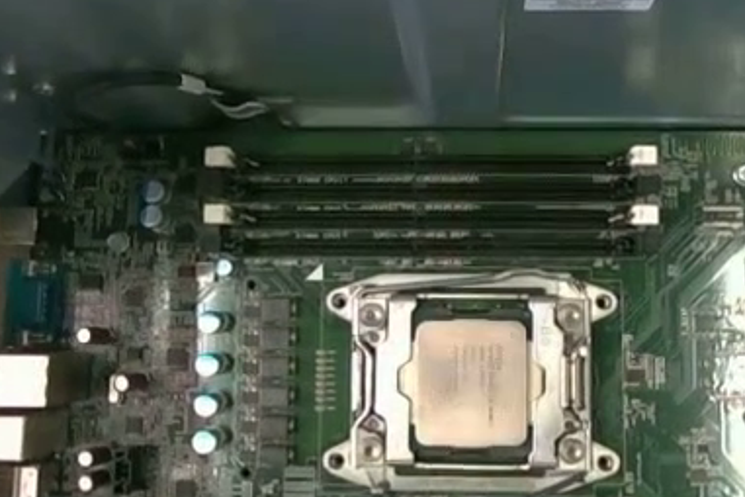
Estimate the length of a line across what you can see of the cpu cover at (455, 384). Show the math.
Physical size: about 8.2 cm
Endpoints: (350, 384), (589, 384)
Size in pixels = 589 - 350 = 239 px
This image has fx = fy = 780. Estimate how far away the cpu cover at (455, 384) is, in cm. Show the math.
Depth = focal length * physical size / size in pixels = 780 * 8.2 / 239 = 26.8 cm
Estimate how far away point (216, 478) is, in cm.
27.2
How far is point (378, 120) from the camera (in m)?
0.278
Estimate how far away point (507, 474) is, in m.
0.267
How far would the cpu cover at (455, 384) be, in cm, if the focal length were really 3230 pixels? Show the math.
Depth = focal length * physical size / size in pixels = 3230 * 8.2 / 239 = 110.8 cm
